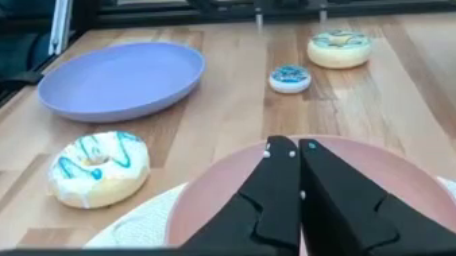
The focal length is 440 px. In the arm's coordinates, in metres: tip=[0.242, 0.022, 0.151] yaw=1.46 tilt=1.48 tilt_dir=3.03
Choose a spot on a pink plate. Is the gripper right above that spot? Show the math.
Pink plate: pixel (381, 165)
Where the gripper would land: below the picture
Offset right in the picture ≈ 0.086 m
Offset up in the picture ≈ 0.192 m
Picture right, in the arm's axes = (cos(yaw), sin(yaw)) = (cos(1.46), sin(1.46)) = (0.111, 0.994)
Picture up, in the arm's axes = (-sin(yaw), cos(yaw)) = (-0.994, 0.111)
Move = offset right × picture right + offset up × picture up = 0.086 × (0.111, 0.994) + 0.192 × (-0.994, 0.111) = (-0.181, 0.107) m
New position = tip + move = (0.242, 0.022) + (-0.181, 0.107) = (0.061, 0.129) m
Length of the move = √((-0.181)² + 0.107²) = 0.210 m
Lined up (within 0.02 m)? 0.210 ≥ 0.02, so no
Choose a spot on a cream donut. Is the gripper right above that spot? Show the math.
Cream donut: pixel (99, 169)
Where the gripper would land: below the picture
Offset right in the picture ≈ -0.138 m
Offset up in the picture ≈ 0.195 m
Picture right, in the arm's axes = (cos(yaw), sin(yaw)) = (cos(1.46), sin(1.46)) = (0.111, 0.994)
Picture up, in the arm's axes = (-sin(yaw), cos(yaw)) = (-0.994, 0.111)
Move = offset right × picture right + offset up × picture up = -0.138 × (0.111, 0.994) + 0.195 × (-0.994, 0.111) = (-0.209, -0.116) m
New position = tip + move = (0.242, 0.022) + (-0.209, -0.116) = (0.033, -0.094) m
Length of the move = √((-0.209)² + (-0.116)²) = 0.239 m
Lined up (within 0.02 m)? 0.239 ≥ 0.02, so no
